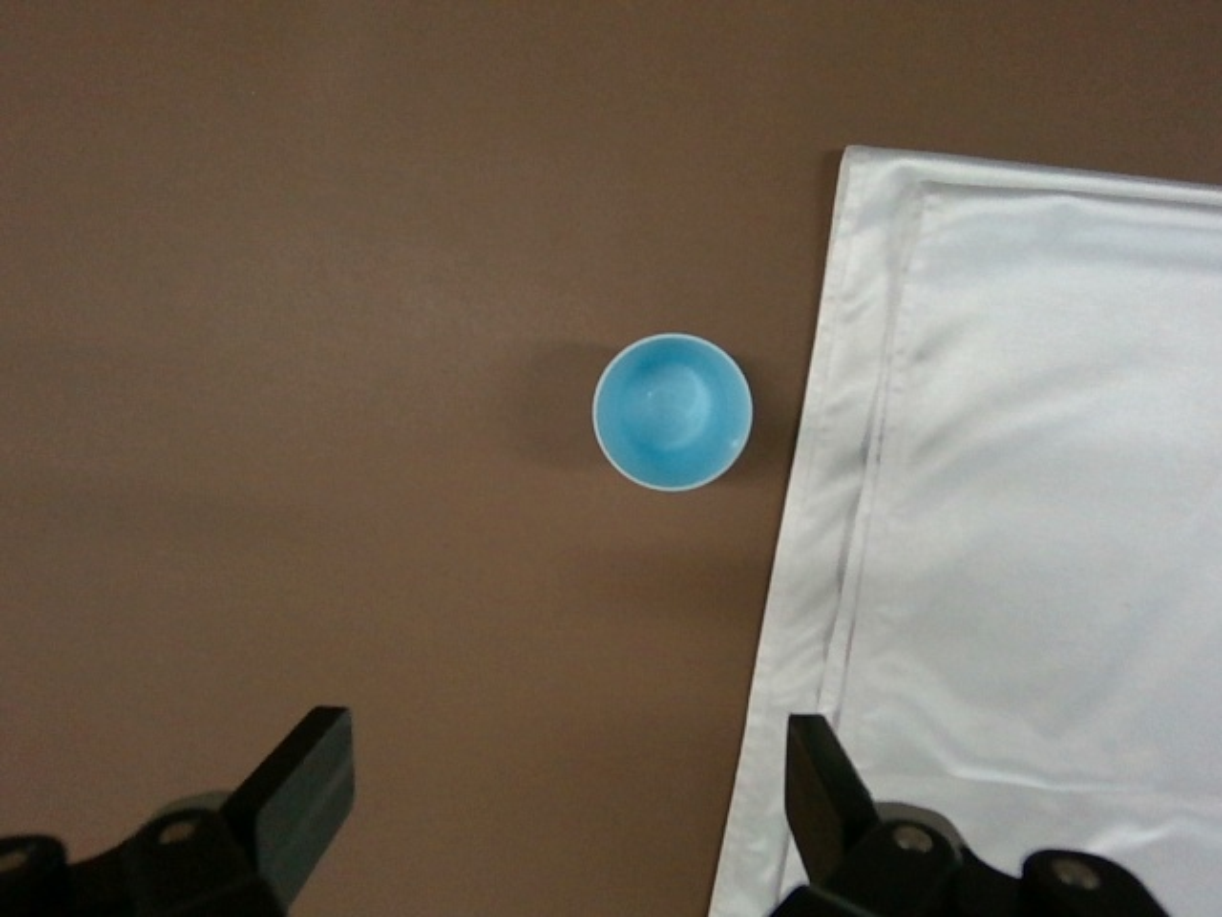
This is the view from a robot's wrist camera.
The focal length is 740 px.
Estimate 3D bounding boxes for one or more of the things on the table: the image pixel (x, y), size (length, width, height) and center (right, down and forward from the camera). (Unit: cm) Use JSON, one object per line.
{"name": "blue bowl", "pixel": [673, 411], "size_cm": [7.9, 7.9, 6.3], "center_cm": [3.1, -2.6, 41.0]}

